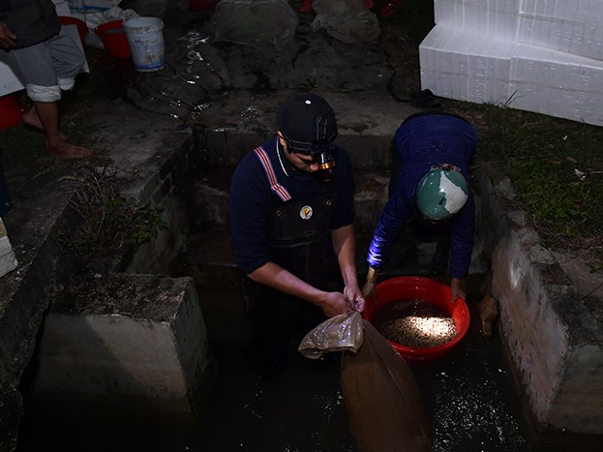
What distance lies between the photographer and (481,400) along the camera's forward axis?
150 inches

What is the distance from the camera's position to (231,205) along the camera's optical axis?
2.93 metres

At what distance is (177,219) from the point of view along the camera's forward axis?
189 inches

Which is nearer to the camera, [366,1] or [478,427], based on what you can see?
[478,427]

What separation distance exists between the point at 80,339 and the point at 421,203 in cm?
229

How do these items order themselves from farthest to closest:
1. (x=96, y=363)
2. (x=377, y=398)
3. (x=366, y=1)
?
1. (x=366, y=1)
2. (x=96, y=363)
3. (x=377, y=398)

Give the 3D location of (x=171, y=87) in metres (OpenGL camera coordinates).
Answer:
(-1.40, 1.49, -5.85)

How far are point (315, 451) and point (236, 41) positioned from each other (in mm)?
4883

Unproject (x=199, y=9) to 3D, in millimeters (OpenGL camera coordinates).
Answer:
(-1425, 3042, -7588)

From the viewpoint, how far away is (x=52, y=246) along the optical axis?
351cm

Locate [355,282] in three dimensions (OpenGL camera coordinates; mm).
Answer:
(332, -343, -3314)

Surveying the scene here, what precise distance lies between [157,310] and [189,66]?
12.3 feet

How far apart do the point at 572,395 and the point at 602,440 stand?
529mm

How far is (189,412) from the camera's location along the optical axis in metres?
3.75

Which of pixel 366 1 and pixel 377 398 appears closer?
pixel 377 398

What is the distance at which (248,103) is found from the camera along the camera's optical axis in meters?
5.60

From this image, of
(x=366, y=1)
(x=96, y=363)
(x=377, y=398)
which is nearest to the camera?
(x=377, y=398)

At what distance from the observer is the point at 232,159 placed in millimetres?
5251

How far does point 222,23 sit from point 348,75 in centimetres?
183

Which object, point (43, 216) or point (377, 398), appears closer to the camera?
point (377, 398)

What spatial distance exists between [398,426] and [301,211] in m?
1.35

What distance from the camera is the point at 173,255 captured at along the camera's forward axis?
4706 mm

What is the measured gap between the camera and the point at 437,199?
3.12 m
